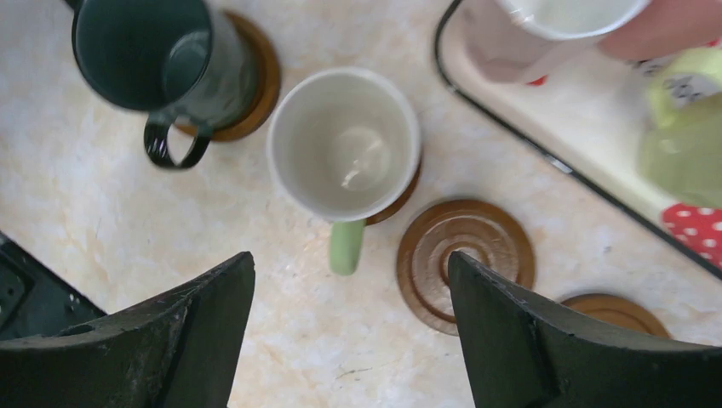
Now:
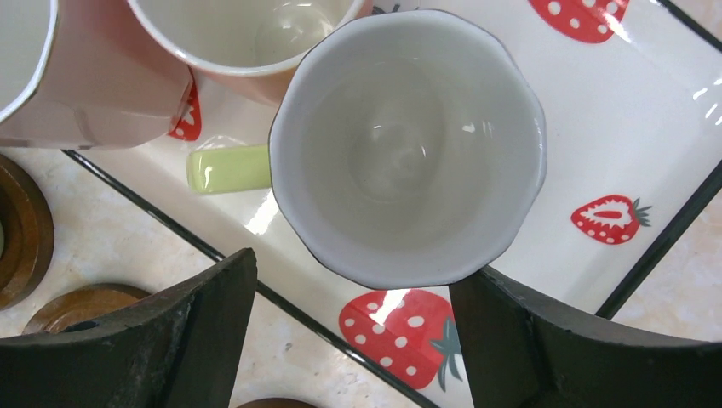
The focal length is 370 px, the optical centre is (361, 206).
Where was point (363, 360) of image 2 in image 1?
[689, 253]
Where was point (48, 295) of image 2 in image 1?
[413, 210]
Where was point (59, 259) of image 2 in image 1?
[424, 181]
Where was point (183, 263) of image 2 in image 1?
[524, 182]
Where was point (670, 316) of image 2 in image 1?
out of view
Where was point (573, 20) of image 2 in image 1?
out of view
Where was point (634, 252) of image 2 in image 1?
out of view
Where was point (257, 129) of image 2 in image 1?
[591, 75]
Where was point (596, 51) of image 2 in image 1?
out of view
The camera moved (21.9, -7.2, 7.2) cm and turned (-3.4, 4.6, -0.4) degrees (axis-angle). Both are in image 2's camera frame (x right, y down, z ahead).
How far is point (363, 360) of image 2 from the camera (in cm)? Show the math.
In image 1: (689, 253)
Lens distortion: small
Corrected for the turn = (689, 253) rotated by (3.4, -4.6, 0.4) degrees = (638, 231)
Disparity in x = 638 − 363 = 275 px
Pixels from centre = 638 − 361 = 277 px
Depth = (focal length × move right − pixels from centre × move ahead) ÷ disparity = (370 × 21.9 − 277 × 7.2) ÷ 275 = (8103 − 1994.4) ÷ 275 = 6108.6 ÷ 275 = 22.2 cm
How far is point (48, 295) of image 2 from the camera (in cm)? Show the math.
In image 1: (413, 210)
Lens distortion: small
Corrected for the turn = (413, 210) rotated by (3.4, -4.6, 0.4) degrees = (383, 188)
Disparity in x = 383 − 48 = 335 px
Pixels from centre = 383 − 361 = 22 px
Depth = (focal length × move right − pixels from centre × move ahead) ÷ disparity = (370 × 21.9 − 22 × 7.2) ÷ 335 = (8103 − 158.4) ÷ 335 = 7944.6 ÷ 335 = 23.7 cm
